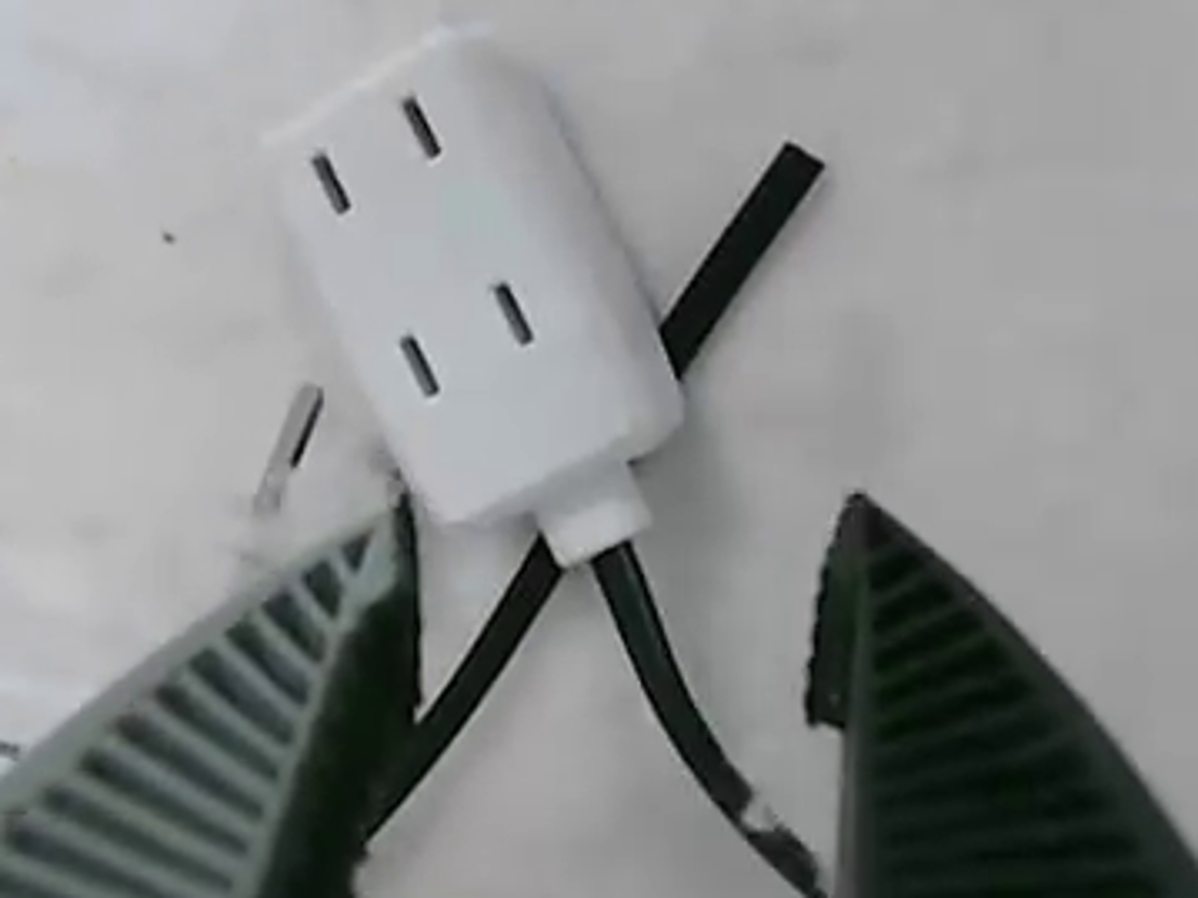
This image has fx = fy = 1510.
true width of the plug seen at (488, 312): 3 cm
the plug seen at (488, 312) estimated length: 6 cm
